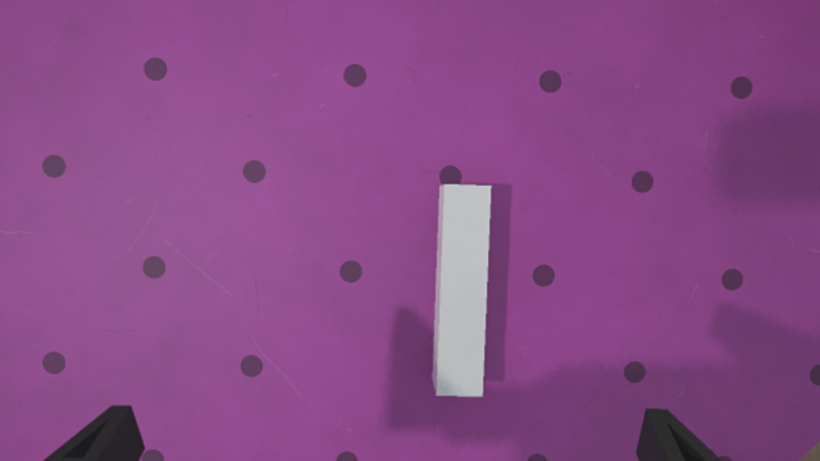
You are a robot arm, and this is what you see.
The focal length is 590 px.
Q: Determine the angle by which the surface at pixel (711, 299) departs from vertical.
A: approximately 90 degrees
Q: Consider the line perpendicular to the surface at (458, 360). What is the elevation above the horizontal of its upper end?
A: approximately 90 degrees
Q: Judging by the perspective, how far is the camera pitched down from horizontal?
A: approximately 87 degrees
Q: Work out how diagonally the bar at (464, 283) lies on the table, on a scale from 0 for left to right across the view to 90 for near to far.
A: approximately 88 degrees
